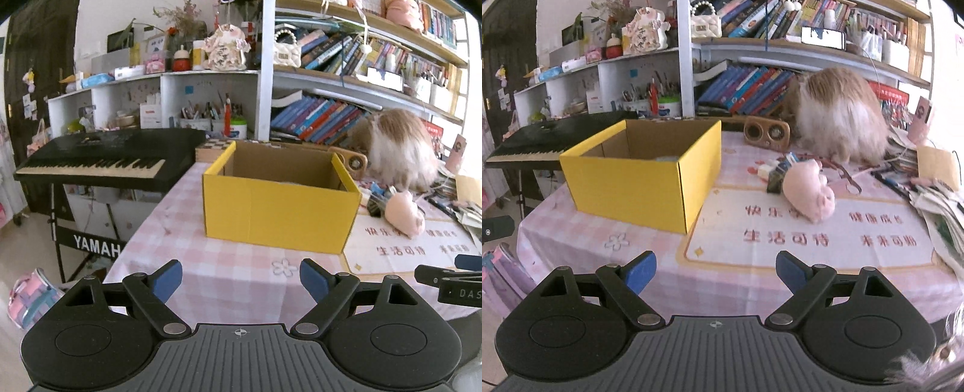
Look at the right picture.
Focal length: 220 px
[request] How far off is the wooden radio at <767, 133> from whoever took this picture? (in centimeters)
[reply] Around 58.3 centimeters.
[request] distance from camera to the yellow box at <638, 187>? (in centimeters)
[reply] That's 30.1 centimeters.
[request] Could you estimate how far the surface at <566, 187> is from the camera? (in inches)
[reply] Around 18.0 inches.
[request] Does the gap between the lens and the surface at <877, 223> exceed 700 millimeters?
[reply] no
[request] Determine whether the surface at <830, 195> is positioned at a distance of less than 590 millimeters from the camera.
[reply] yes
